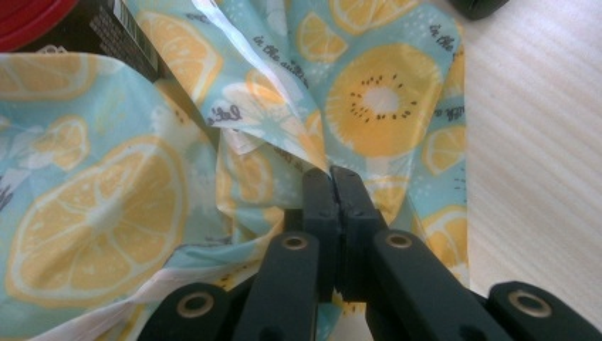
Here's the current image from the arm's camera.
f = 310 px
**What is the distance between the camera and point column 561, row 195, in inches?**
5.3 inches

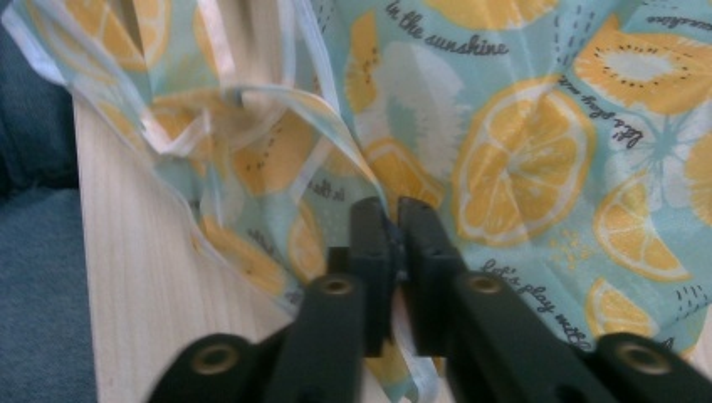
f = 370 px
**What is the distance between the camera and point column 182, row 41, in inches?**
5.3 inches

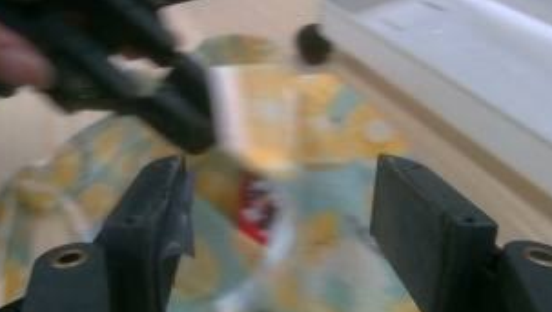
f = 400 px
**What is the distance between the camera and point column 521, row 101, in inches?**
13.0 inches

